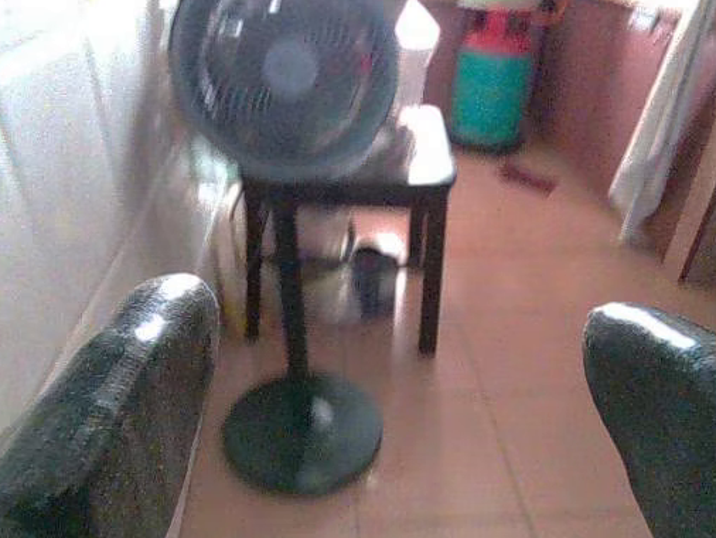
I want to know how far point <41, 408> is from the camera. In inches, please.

2.5 in.

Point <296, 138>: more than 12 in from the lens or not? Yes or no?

Yes.

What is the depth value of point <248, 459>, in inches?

37.3 in.

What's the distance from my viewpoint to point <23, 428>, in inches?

2.4 in.

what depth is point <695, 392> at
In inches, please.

2.8 in.

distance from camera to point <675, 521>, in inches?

3.0 in.

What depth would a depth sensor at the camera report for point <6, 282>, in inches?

16.3 in.

